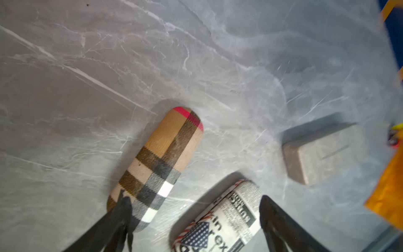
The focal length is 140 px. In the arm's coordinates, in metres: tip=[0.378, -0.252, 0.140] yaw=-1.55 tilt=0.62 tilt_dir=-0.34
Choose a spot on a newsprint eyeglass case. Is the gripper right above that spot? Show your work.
Newsprint eyeglass case: at (229, 213)
Where the gripper would land: (180, 172)
Offset right in the image ≈ 0.069 m
Offset up in the image ≈ -0.055 m
Image right, in the arm's axes = (cos(yaw), sin(yaw)) = (cos(-1.55), sin(-1.55)) = (0.021, -1.000)
Image up, in the arm's axes = (-sin(yaw), cos(yaw)) = (1.000, 0.021)
Move = offset right × image right + offset up × image up = 0.069 × (0.021, -1.000) + (-0.055) × (1.000, 0.021) = (-0.054, -0.070) m
Target = tip + move = (0.378, -0.252) + (-0.054, -0.070) = (0.324, -0.322) m
Distance to move = √((-0.054)² + (-0.070)²) = 0.088 m
Lined up (within 0.02 m)? 0.088 ≥ 0.02, so no
